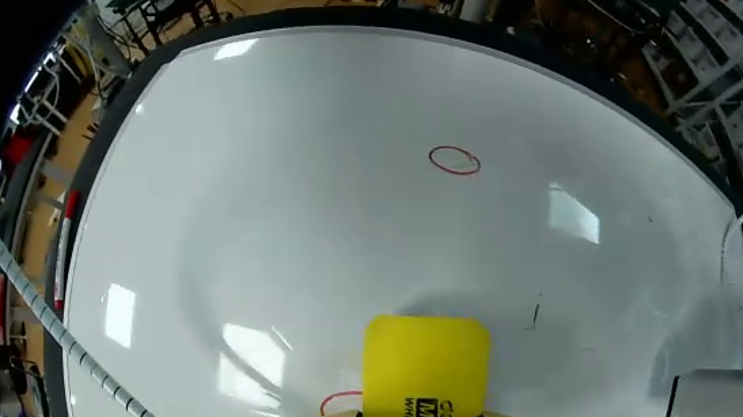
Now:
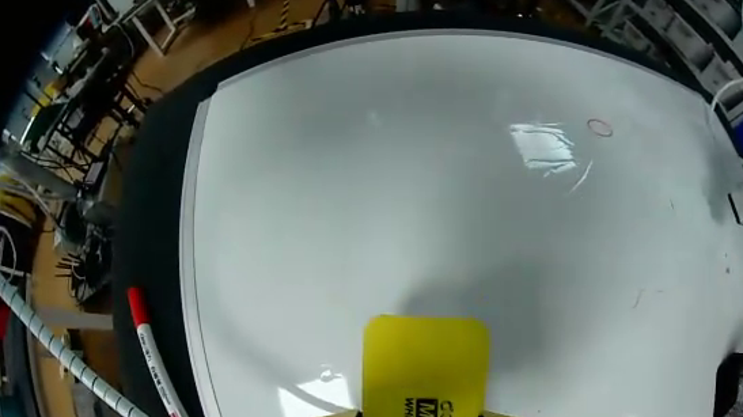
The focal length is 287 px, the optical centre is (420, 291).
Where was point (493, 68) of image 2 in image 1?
[356, 70]
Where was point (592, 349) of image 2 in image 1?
[246, 412]
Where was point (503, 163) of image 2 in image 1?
[257, 178]
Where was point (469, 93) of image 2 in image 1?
[296, 96]
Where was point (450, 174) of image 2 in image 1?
[210, 180]
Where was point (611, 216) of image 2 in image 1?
[358, 281]
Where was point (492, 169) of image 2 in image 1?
[243, 182]
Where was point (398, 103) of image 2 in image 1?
[233, 103]
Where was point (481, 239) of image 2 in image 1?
[194, 247]
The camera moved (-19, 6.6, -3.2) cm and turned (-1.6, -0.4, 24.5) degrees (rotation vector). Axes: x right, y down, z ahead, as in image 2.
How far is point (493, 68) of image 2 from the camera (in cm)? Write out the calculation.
Match in image 1: (356, 70)
Lens distortion: too large to triangulate
Depth by eye ~ 20.4 cm
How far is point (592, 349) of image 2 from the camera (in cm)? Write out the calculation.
Match in image 1: (246, 412)
Lens distortion: too large to triangulate
Depth by eye ~ 17.6 cm
